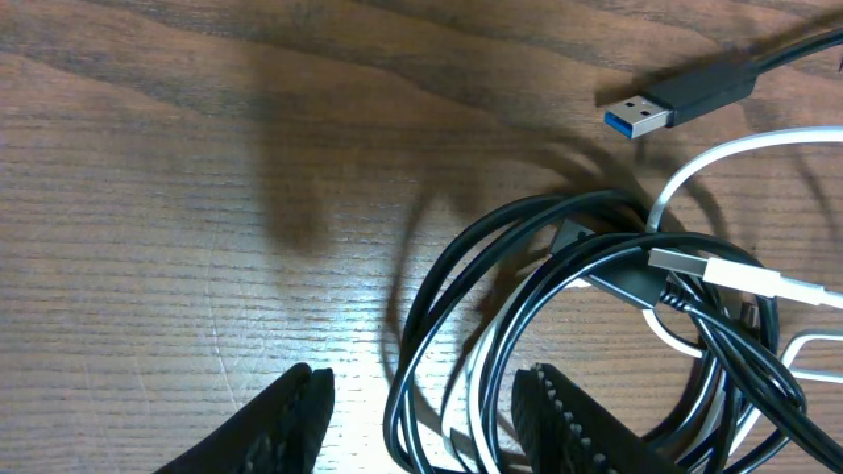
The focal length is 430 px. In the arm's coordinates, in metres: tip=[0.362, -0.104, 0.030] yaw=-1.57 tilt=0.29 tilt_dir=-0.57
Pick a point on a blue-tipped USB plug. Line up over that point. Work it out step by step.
Blue-tipped USB plug: pixel (642, 116)
Going straight down, the gripper lands at: (408, 344)
Offset right in the image ~ 0.064 m
Offset up in the image ~ 0.062 m
Image right, in the arm's axes = (cos(yaw), sin(yaw)) = (cos(-1.57), sin(-1.57)) = (0.001, -1.000)
Image up, in the arm's axes = (-sin(yaw), cos(yaw)) = (1.000, 0.001)
Move = offset right * image right + offset up * image up = 0.064 * (0.001, -1.000) + 0.062 * (1.000, 0.001) = (0.062, -0.064) m
Target = tip + move = (0.362, -0.104) + (0.062, -0.064) = (0.424, -0.168) m
Distance to move = sqrt(0.062**2 + (-0.064)**2) = 0.089 m
Already lined up (within 0.02 m)? 0.089 >= 0.02, so no
